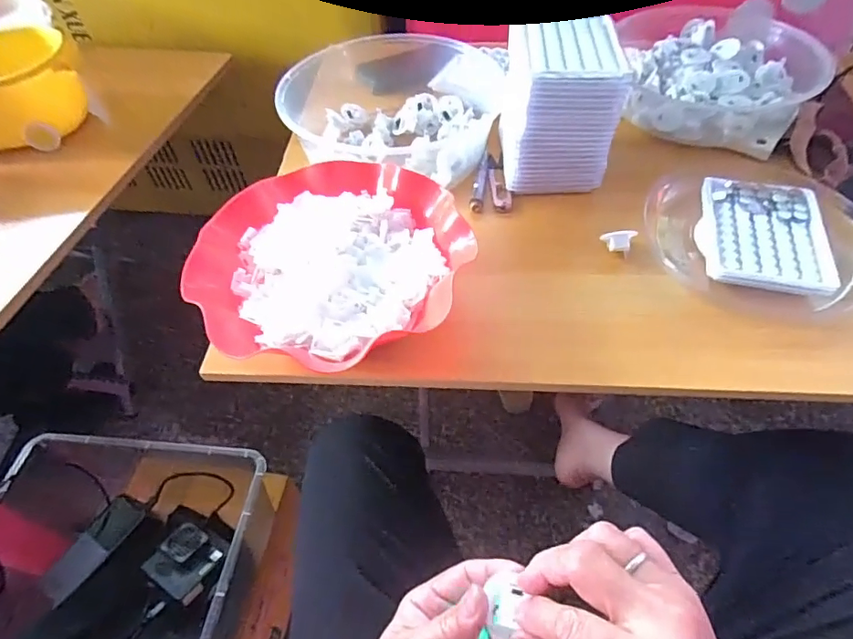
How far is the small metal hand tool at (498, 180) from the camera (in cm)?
55.6
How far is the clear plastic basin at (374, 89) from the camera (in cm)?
60.3
